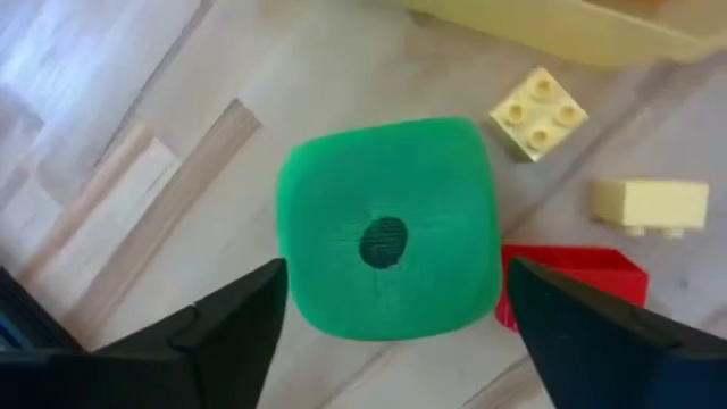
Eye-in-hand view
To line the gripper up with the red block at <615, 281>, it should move 10.1cm right and 3.1cm down.
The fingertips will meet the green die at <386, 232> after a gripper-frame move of 0.3cm left, 0.4cm up and 2.1cm forward.
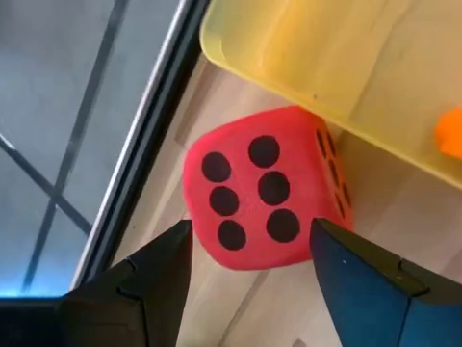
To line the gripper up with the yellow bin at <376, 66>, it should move 8.7cm right and 5.3cm up.
